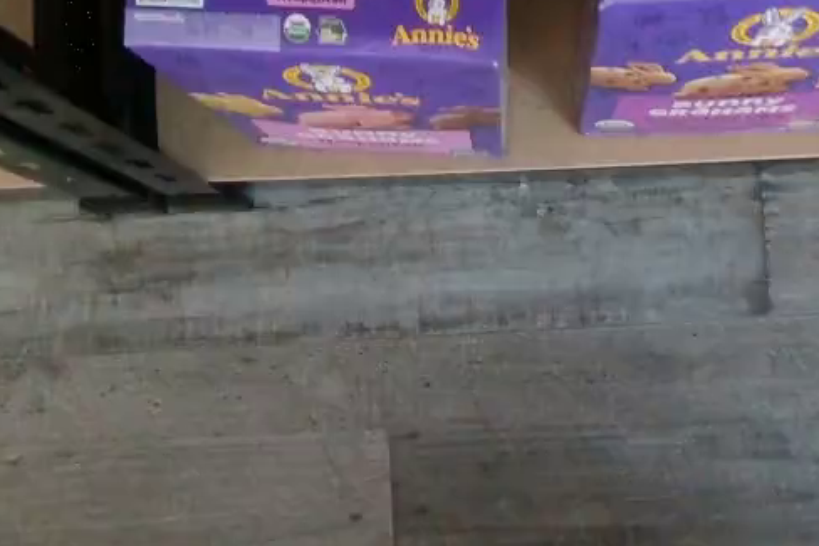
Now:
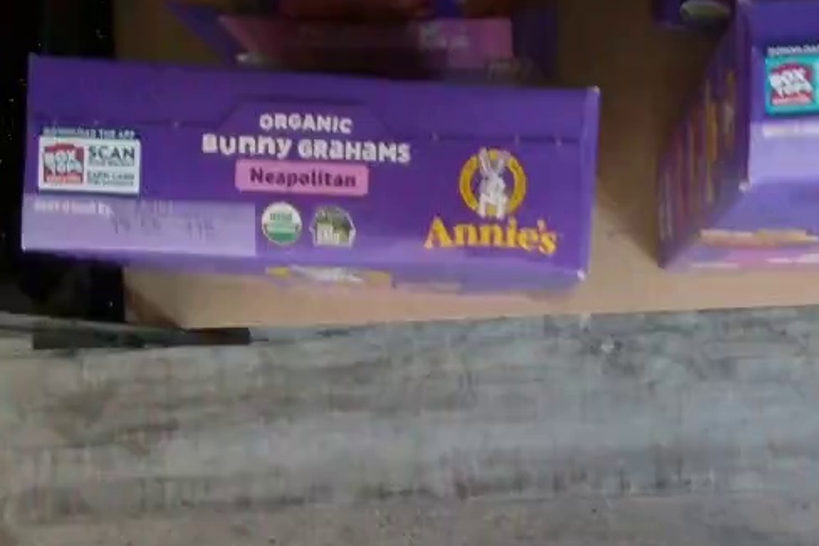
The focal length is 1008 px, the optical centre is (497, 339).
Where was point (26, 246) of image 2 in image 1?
[127, 43]
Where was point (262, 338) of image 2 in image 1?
[264, 205]
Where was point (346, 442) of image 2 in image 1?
[332, 288]
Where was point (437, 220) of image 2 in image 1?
[400, 27]
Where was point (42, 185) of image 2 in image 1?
[139, 2]
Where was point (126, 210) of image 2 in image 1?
[195, 19]
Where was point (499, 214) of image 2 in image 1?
[441, 22]
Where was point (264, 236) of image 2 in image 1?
[285, 36]
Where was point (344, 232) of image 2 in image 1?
[339, 34]
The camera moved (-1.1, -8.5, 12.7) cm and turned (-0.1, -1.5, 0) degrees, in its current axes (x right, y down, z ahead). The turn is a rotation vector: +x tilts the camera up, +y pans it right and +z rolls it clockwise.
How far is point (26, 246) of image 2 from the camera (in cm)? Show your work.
Same point in image 1: (127, 43)
Lens distortion: small
Corrected for the turn = (127, 43) rotated by (0.1, 1.5, 0) degrees = (156, 44)
Disparity in y = 44 - 246 = -202 px
Pixels from centre = 44 - 339 = -295 px
Depth = (focal length · move down - pixels from centre · move ahead) / disparity = (1008 · (-8.5) - (-295) · 12.7) / (-202) = (-8568 - (-3746.5)) / (-202) = -4821.5 / (-202) = 23.9 cm
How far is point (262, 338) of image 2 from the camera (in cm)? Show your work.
Same point in image 1: (264, 205)
Lens distortion: small
Corrected for the turn = (264, 205) rotated by (0.1, 1.5, 0) degrees = (292, 204)
Disparity in y = 204 - 338 = -134 px
Pixels from centre = 204 - 339 = -135 px
Depth = (focal length · move down - pixels from centre · move ahead) / disparity = (1008 · (-8.5) - (-135) · 12.7) / (-134) = (-8568 - (-1714.5)) / (-134) = -6853.5 / (-134) = 51.1 cm
